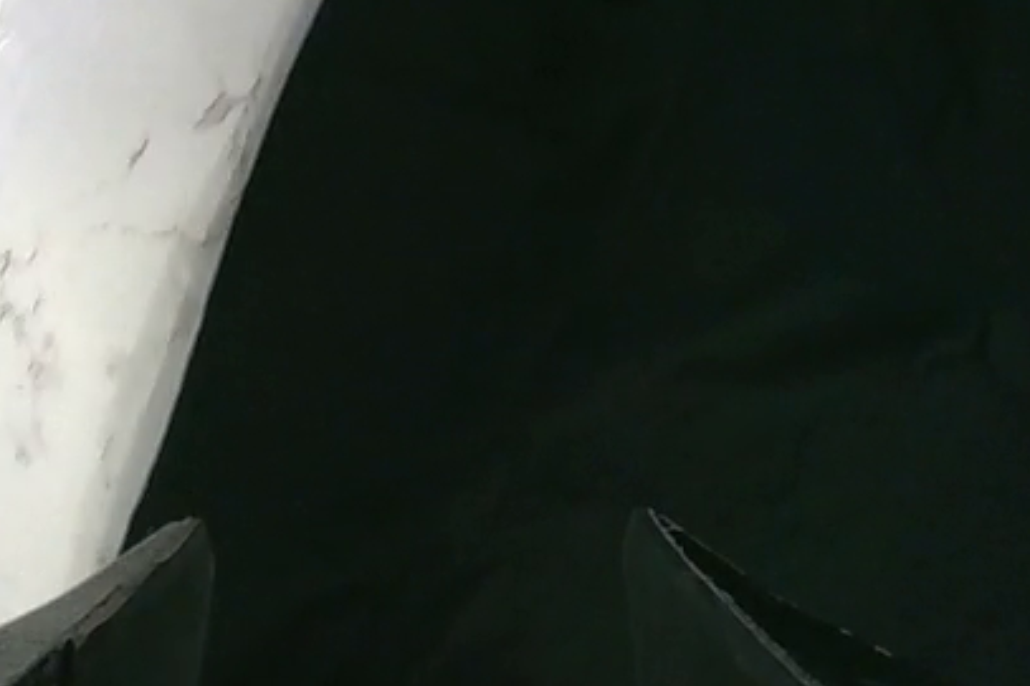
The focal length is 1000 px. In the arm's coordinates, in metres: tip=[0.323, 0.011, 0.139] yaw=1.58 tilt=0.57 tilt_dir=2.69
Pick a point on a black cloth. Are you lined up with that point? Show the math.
Black cloth: at (740, 170)
Where the gripper would land: (286, 320)
Gap right in the image ≈ 0.129 m
Gap up in the image ≈ 0.034 m
Image right, in the arm's axes = (cos(yaw), sin(yaw)) = (cos(1.58), sin(1.58)) = (-0.009, 1.000)
Image up, in the arm's axes = (-sin(yaw), cos(yaw)) = (-1.000, -0.009)
Move = gap right × image right + gap up × image up = 0.129 × (-0.009, 1.000) + 0.034 × (-1.000, -0.009) = (-0.035, 0.129) m
Target = tip + move = (0.323, 0.011) + (-0.035, 0.129) = (0.288, 0.140) m
Distance to move = √((-0.035)² + 0.129²) = 0.134 m
Lined up (within 0.02 m)? 0.134 ≥ 0.02, so no
